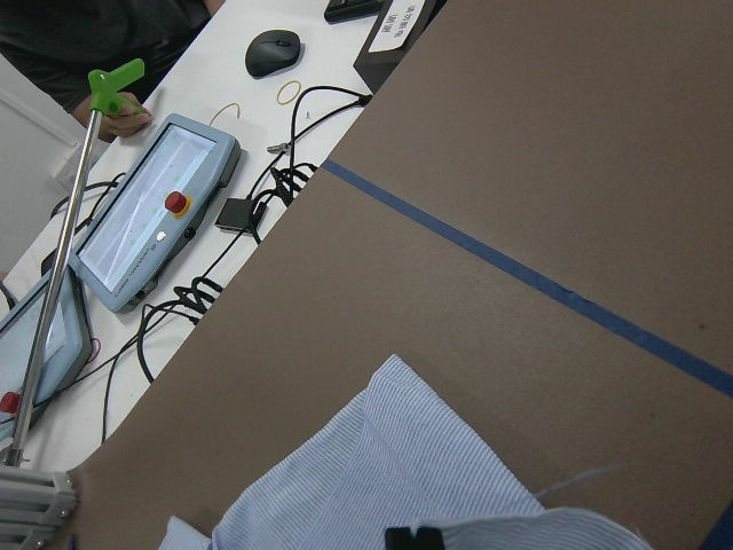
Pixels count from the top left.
Question: So how long's the mouse at (x=272, y=52)?
a. 6.0 centimeters
b. 26.1 centimeters
c. 9.8 centimeters
d. 16.0 centimeters
Answer: c

